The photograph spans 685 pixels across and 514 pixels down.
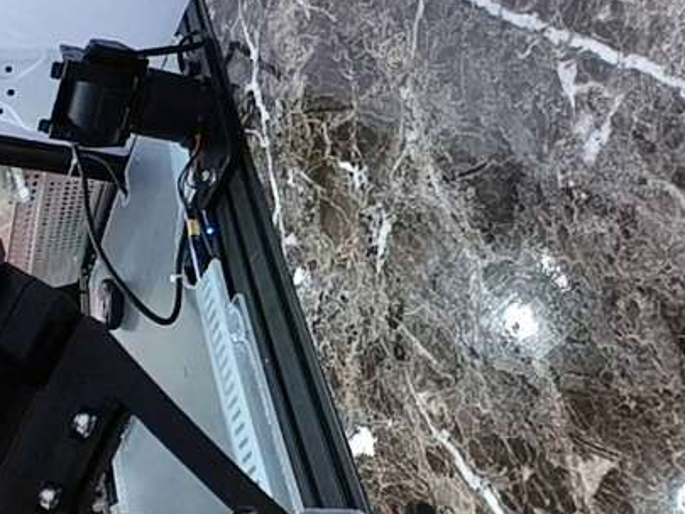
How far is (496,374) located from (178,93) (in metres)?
0.37

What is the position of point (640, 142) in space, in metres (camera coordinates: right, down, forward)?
(0.102, -0.038, 0.178)

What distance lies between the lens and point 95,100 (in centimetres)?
41.9

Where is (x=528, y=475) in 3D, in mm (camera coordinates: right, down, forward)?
(70, 83, 202)

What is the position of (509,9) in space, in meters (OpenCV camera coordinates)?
(0.074, -0.107, 0.230)

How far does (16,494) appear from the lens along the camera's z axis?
0.376 feet

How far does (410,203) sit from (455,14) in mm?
95

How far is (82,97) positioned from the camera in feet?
1.35

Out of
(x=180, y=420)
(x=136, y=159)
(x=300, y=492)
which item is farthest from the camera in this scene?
(x=136, y=159)

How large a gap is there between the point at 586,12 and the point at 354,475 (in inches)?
9.57

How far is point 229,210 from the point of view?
0.45 meters

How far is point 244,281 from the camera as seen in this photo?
1.366 ft

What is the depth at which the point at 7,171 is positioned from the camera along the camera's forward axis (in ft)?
2.44

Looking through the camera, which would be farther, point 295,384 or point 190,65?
point 190,65

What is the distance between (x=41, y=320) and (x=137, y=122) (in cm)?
38.4

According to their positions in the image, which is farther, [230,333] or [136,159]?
[136,159]

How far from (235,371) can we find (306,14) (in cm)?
26.0

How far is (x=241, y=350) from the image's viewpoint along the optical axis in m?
0.40

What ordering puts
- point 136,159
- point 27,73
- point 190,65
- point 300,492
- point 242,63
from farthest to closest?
point 136,159 > point 190,65 > point 242,63 > point 27,73 > point 300,492

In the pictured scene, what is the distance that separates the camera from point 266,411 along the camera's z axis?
0.36 m

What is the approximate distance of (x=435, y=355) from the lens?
0.25 m

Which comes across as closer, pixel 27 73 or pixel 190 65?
pixel 27 73

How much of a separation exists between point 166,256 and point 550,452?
17.90 inches
